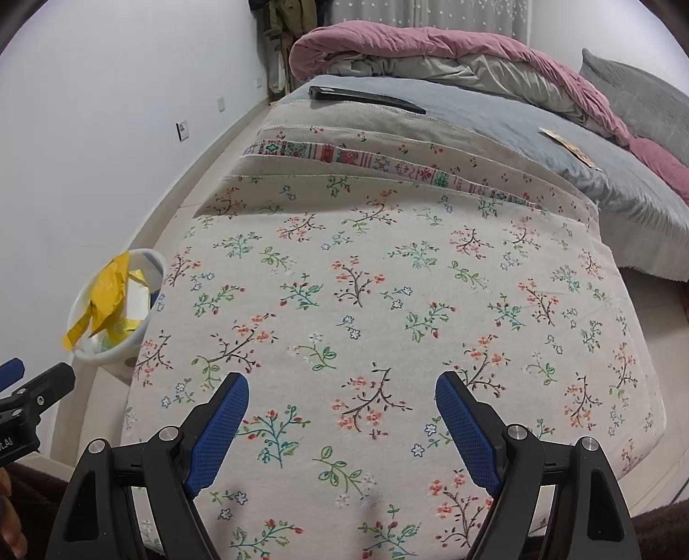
How far from the camera would you say the surface at (293, 315) is, in meters? Maybe 0.243m.
Distance between the surface at (293, 315) and the surface at (214, 113) please
Report lengths in meters. About 1.533m apart.
I'd like the distance from the camera to the surface at (397, 511). Report lengths in meters. The surface at (397, 511) sits about 0.135m away.
The surface at (458, 355) — depth, in meters? It's 0.214m away.
Nearer to camera: the surface at (239, 470), or the surface at (268, 296)? The surface at (239, 470), I think.
How far off is the surface at (214, 113) from whoever took this picture, in meters? About 1.241m from the camera.
